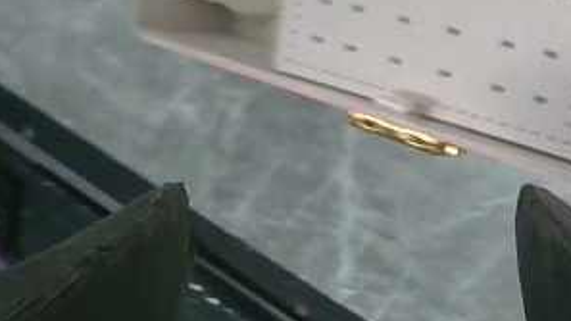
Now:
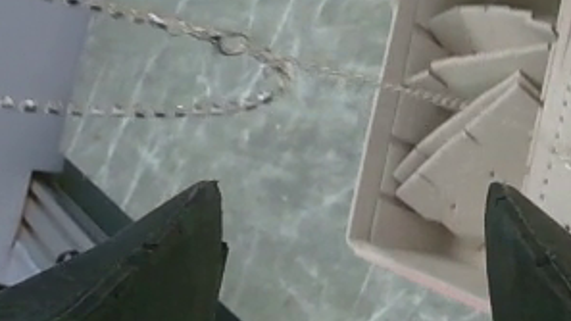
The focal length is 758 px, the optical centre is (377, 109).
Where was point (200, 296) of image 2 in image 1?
on the gripper
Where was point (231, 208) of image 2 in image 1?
[20, 6]
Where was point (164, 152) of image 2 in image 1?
out of view
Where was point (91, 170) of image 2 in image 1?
out of view
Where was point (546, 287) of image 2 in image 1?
on the gripper
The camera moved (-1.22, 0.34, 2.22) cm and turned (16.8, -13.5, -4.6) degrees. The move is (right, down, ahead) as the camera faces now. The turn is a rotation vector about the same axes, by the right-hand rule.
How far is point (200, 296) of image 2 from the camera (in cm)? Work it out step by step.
Same point in image 1: it moves with the camera, so can't triangulate
Estimated depth ≈ 13.0 cm
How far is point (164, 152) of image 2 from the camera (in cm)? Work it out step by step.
Same point in image 1: out of view, so can't triangulate
Estimated depth ≈ 56.2 cm
